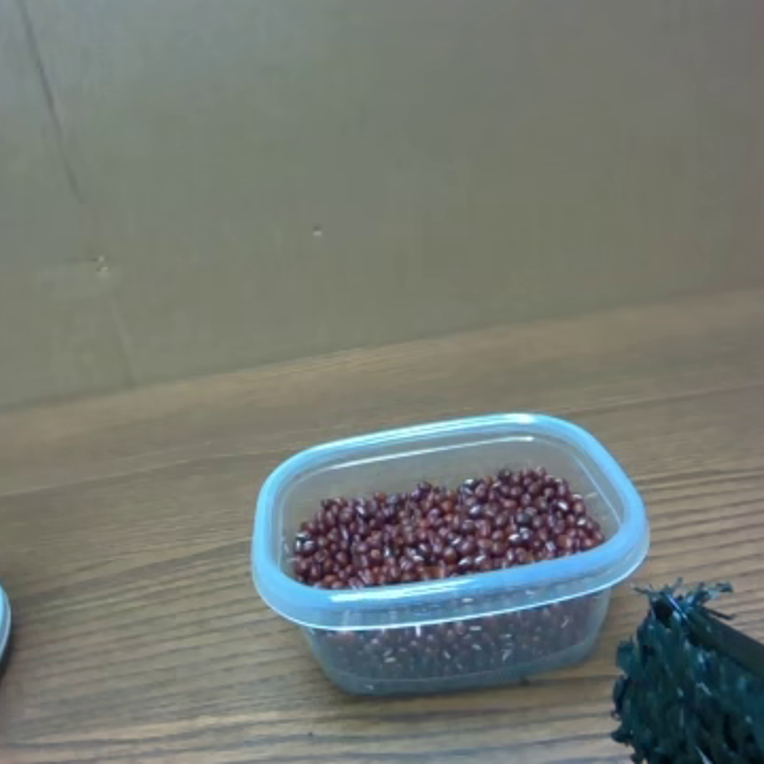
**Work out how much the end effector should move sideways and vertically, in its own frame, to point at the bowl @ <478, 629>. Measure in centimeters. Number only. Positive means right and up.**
+6.5, -12.6

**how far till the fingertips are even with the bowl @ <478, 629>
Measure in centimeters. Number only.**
12.9

